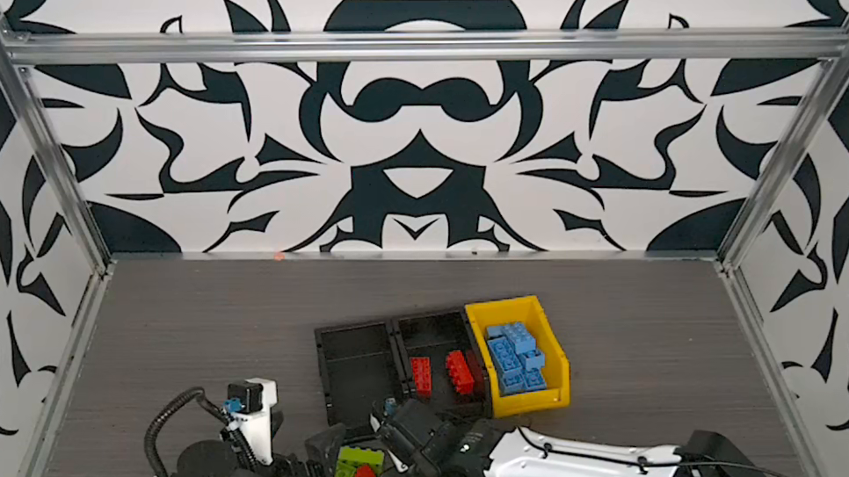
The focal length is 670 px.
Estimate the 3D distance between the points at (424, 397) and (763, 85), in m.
0.707
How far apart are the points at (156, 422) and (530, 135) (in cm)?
78.9
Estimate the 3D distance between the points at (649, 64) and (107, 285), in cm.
99.6
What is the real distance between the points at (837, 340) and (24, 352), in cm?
124.2
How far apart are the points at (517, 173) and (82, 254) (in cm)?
80.9
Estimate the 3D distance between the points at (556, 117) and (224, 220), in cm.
61.0
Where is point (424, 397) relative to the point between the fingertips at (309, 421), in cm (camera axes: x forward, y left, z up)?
20.1, -15.6, 0.9
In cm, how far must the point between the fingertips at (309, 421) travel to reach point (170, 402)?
26.9
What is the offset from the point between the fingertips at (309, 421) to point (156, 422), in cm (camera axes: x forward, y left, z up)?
-25.4, 10.4, 3.4
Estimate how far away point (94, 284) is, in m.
1.269
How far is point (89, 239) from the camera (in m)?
1.214
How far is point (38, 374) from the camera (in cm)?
107.5
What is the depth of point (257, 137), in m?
1.090
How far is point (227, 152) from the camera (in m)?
1.113
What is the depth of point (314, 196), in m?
1.177
